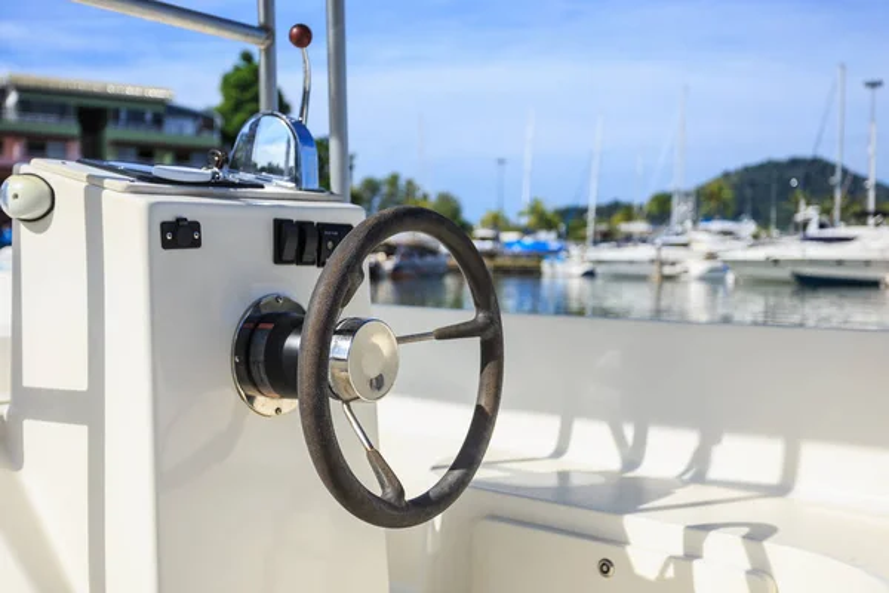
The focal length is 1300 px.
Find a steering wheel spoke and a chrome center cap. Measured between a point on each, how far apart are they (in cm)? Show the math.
Steering wheel spoke: pixel (377, 461), depth ≈ 135.1 cm
Chrome center cap: pixel (363, 359), depth ≈ 134.0 cm
Difference across the image ≈ 10.8 cm
Depth difference = 135.1 - 134.0 = 1.1 cm
Distance = √(difference across the image² + depth difference²) = √(10.8² + 1.1²) = 10.9 cm
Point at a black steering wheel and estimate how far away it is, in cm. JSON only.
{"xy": [322, 390], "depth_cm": 132.1}
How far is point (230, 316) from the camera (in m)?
1.381
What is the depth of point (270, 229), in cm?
139.7
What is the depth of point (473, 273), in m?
1.395
